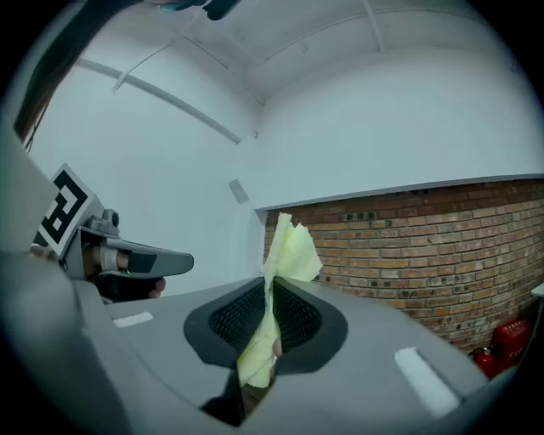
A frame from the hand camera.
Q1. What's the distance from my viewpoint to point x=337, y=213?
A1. From the viewpoint of this photo, point x=337, y=213 is 32.6 in away.

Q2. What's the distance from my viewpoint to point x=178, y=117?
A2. From the viewpoint of this photo, point x=178, y=117 is 31.4 in away.

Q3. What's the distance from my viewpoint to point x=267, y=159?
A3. From the viewpoint of this photo, point x=267, y=159 is 45.8 in away.

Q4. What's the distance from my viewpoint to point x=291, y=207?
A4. From the viewpoint of this photo, point x=291, y=207 is 42.3 in away.

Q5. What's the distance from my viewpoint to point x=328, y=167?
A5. From the viewpoint of this photo, point x=328, y=167 is 30.5 in away.

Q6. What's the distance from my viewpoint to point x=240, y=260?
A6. From the viewpoint of this photo, point x=240, y=260 is 39.8 in away.

